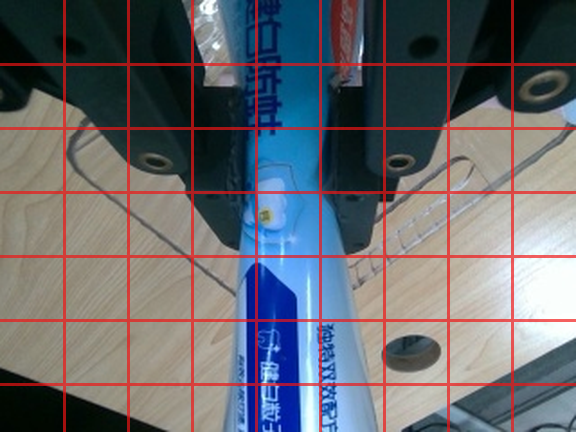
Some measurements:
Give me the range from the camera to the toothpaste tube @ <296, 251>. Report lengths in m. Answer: 0.085
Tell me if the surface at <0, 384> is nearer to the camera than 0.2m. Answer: No.
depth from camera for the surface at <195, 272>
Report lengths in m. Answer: 0.283
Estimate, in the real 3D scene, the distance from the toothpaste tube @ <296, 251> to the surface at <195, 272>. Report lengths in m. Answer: 0.211
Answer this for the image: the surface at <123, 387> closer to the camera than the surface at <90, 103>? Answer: No.
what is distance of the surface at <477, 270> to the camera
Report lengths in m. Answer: 0.262
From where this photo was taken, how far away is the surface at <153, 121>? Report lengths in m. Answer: 0.068
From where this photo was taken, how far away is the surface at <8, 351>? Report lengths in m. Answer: 0.353
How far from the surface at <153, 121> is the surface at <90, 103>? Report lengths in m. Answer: 0.009
